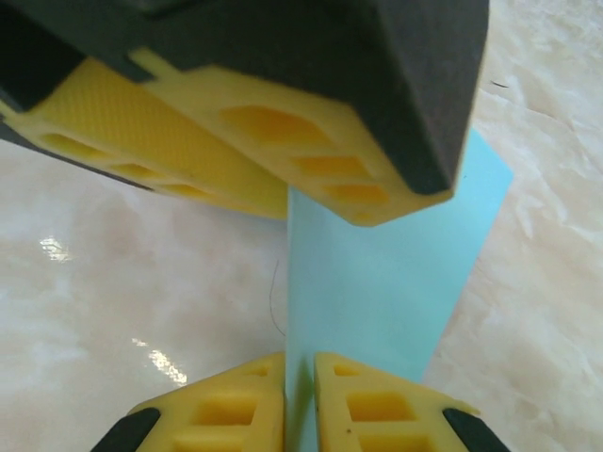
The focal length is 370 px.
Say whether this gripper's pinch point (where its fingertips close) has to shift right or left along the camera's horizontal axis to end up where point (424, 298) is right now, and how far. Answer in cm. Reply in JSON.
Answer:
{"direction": "right", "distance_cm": 4.9}

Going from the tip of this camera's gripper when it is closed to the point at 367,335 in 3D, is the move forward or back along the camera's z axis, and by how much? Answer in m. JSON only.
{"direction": "forward", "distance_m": 0.045}

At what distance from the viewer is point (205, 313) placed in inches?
4.94

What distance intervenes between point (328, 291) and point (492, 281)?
7.8cm

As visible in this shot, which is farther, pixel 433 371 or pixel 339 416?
pixel 433 371

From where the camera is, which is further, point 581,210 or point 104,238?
point 581,210

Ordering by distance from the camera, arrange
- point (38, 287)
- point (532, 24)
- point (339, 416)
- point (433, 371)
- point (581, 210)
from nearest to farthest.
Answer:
point (339, 416) < point (38, 287) < point (433, 371) < point (581, 210) < point (532, 24)

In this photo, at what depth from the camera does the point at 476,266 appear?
16.5cm

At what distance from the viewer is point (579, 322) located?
0.167 metres

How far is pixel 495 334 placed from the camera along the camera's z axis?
153mm

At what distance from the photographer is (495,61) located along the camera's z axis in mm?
237

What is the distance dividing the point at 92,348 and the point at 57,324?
13mm

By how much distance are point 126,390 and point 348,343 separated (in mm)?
74

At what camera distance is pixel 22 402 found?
0.103m

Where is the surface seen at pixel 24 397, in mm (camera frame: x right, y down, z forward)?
(-78, 47, 103)

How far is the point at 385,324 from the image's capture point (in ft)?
0.466

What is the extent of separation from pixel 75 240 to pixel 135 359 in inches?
1.77

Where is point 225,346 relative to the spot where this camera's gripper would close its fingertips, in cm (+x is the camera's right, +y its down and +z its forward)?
(-2.6, 0.3, 3.0)

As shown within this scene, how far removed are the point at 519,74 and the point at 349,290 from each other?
19.9cm

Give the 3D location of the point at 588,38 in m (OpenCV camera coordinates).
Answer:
(0.221, -0.148, 0.283)

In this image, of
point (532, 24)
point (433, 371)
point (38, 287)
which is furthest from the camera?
point (532, 24)

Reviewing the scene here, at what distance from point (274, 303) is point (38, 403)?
0.246 ft

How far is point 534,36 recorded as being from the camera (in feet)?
0.866

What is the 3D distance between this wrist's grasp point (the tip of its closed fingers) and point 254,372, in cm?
1.8

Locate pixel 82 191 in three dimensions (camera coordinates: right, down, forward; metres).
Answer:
(-0.078, -0.014, 0.131)

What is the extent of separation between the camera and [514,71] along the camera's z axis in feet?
0.781

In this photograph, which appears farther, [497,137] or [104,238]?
[497,137]
